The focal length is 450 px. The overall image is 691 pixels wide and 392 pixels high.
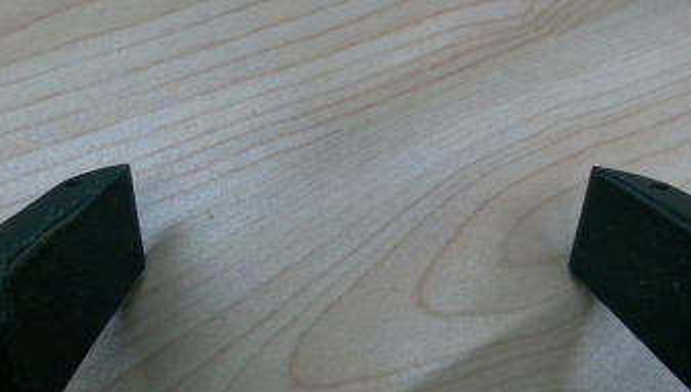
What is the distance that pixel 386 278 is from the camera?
0.096 meters

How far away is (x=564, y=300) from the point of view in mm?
96

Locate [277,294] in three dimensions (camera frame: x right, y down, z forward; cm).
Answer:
(-1.4, 2.1, 9.3)

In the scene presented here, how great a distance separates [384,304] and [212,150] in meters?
0.053

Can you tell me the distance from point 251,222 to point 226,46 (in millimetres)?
50

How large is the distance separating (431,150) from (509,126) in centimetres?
2.1

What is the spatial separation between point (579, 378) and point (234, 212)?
0.256 feet

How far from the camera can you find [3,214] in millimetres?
95

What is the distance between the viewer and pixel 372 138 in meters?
0.108

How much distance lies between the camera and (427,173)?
106mm

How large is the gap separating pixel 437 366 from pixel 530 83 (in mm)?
75

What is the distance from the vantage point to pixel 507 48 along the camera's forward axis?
0.397 feet

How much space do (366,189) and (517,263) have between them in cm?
3.6

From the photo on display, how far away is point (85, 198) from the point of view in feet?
0.229

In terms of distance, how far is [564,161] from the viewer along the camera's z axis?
109 millimetres

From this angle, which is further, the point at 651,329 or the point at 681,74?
the point at 681,74

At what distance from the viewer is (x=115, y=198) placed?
0.249 feet

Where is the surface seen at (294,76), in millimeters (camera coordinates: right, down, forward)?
(-13, -31, 114)

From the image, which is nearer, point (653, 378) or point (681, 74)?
point (653, 378)

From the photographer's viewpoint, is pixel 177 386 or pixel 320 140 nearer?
pixel 177 386

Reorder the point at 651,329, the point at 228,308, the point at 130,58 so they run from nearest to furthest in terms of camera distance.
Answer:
1. the point at 651,329
2. the point at 228,308
3. the point at 130,58

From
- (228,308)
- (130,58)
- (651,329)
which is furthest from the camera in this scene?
(130,58)

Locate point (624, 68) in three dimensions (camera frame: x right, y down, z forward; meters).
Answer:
(0.074, -0.034, 0.121)
